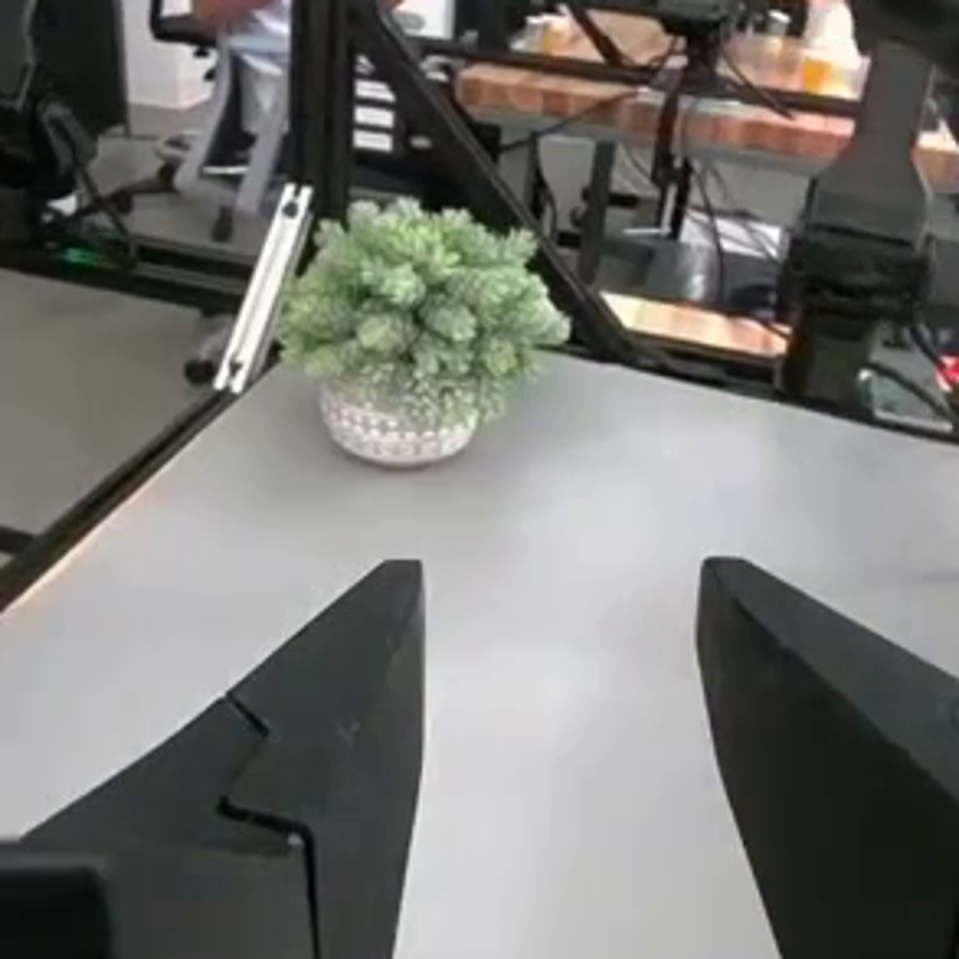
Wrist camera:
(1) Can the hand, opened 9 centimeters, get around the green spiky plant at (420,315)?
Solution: No
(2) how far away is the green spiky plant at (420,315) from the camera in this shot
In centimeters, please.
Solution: 56.2 centimeters
